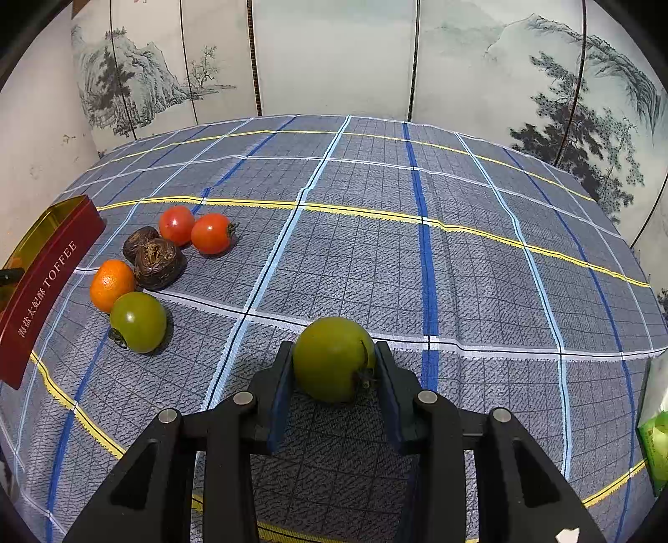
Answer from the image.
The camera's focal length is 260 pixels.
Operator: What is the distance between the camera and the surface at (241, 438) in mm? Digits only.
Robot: 60
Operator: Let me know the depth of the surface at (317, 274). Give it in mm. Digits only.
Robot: 162
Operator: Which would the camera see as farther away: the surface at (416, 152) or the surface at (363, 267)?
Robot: surface at (416, 152)
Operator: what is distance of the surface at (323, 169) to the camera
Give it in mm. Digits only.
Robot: 255
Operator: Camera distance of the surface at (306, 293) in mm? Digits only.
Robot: 152
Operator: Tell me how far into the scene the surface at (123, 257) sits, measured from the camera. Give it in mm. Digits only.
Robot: 177
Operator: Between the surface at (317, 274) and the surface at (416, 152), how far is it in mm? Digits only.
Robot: 248
